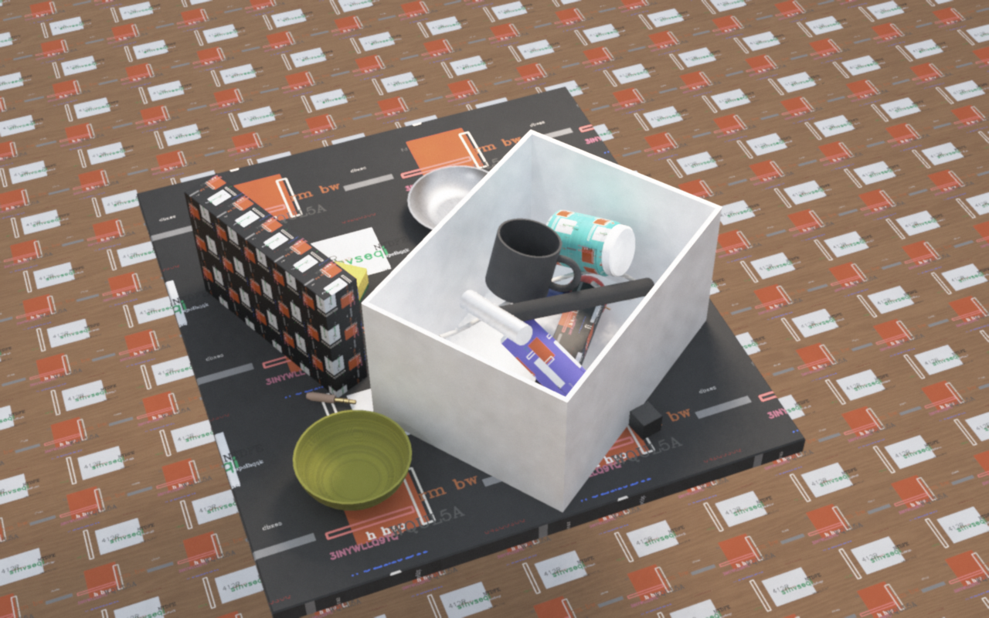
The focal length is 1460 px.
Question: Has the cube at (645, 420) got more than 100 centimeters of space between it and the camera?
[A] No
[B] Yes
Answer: B

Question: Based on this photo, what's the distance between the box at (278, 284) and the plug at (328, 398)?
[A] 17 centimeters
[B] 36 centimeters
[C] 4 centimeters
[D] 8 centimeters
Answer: A

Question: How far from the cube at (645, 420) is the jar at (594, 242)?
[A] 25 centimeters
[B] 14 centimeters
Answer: A

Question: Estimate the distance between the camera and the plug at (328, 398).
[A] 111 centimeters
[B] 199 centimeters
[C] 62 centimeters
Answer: B

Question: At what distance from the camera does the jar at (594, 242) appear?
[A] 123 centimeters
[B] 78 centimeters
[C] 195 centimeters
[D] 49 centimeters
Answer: C

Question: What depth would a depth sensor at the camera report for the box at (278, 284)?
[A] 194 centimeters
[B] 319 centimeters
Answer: A

